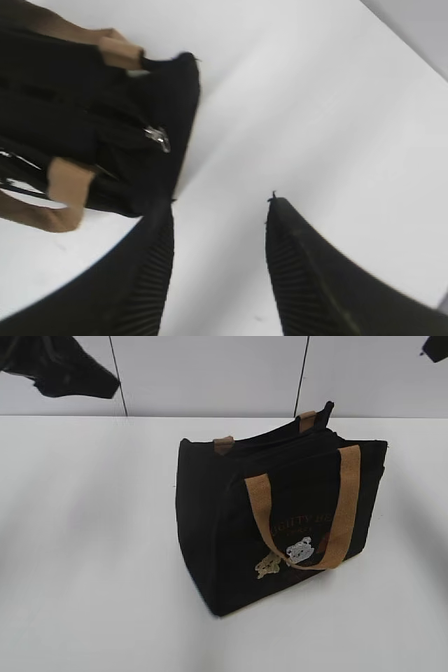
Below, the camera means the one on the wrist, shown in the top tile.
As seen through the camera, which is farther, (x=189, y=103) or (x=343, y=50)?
(x=343, y=50)

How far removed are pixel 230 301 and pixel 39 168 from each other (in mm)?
248

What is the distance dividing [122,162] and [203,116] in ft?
0.400

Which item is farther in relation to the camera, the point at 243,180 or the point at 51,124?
the point at 243,180

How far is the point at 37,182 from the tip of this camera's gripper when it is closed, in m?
0.227

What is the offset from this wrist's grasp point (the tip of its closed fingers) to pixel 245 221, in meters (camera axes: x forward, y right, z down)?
(0.278, 0.025, 0.052)

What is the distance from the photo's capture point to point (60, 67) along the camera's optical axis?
303 millimetres

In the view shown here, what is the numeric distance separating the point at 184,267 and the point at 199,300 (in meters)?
0.042

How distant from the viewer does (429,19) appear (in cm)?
40.2

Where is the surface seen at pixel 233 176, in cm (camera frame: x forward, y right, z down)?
(40.0, 0.8, 2.5)

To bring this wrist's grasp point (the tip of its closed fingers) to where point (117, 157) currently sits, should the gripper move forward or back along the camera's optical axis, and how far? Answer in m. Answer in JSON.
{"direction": "forward", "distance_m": 0.188}

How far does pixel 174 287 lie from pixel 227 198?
4.55 inches

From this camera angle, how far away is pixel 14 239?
374 millimetres

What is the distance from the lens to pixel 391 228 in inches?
16.43

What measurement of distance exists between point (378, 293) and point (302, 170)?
346 millimetres

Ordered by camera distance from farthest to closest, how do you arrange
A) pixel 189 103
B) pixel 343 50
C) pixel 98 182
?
pixel 343 50, pixel 189 103, pixel 98 182

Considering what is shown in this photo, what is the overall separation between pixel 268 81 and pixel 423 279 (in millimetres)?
305

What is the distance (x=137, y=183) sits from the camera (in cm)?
32.6

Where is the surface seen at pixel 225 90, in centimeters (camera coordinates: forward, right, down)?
(40.5, 0.0, -7.7)

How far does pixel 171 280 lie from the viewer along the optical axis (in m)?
0.388

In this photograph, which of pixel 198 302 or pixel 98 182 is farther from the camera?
pixel 198 302

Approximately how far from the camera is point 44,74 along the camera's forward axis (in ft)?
0.984

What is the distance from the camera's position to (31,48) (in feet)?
0.986

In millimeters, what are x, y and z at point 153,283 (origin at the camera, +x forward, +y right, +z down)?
(87, -18, 32)

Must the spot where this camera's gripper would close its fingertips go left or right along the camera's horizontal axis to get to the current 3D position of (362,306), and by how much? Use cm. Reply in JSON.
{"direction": "right", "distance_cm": 2.6}

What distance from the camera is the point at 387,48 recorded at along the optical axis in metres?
0.426

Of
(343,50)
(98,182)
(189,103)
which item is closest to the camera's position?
(98,182)
